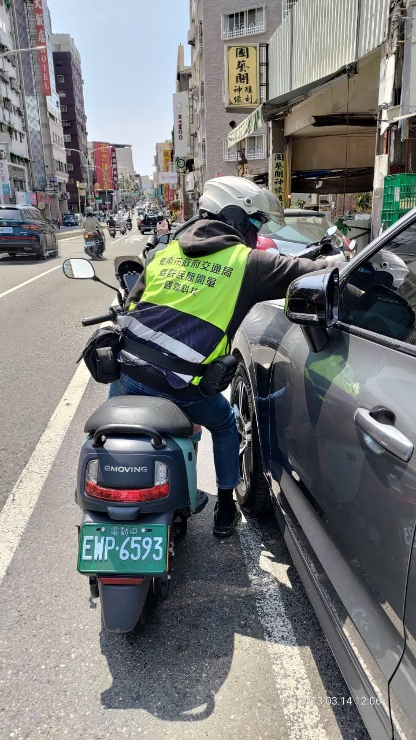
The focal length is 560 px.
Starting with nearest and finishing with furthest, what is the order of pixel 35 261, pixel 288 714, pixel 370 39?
pixel 288 714 → pixel 370 39 → pixel 35 261

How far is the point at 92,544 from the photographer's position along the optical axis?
78.9 inches

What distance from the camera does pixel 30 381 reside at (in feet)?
18.8

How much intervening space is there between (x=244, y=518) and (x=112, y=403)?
138 centimetres

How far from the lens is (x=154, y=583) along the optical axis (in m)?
2.23

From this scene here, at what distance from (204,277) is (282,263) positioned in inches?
13.2

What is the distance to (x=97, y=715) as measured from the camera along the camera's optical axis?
1.92 meters

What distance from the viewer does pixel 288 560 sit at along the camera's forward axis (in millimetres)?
2818

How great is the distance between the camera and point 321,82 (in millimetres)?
9555

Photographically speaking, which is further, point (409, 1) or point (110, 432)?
point (409, 1)

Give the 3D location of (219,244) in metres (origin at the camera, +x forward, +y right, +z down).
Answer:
(2.32, 0.05, -0.52)

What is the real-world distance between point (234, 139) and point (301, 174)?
325cm

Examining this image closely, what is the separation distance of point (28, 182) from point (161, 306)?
71594 mm

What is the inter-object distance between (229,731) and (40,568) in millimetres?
1276

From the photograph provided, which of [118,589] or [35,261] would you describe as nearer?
[118,589]

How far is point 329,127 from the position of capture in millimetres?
15172

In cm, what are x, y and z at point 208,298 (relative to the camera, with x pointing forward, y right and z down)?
(231, 0, -30)

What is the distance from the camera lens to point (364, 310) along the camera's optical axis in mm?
1910

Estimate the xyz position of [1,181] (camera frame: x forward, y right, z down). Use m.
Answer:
(48.59, -18.06, -16.49)

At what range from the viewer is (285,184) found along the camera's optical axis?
1609 centimetres

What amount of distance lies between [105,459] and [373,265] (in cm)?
120

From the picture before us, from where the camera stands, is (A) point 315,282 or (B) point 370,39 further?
(B) point 370,39

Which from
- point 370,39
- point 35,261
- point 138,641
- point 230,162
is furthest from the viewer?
point 230,162
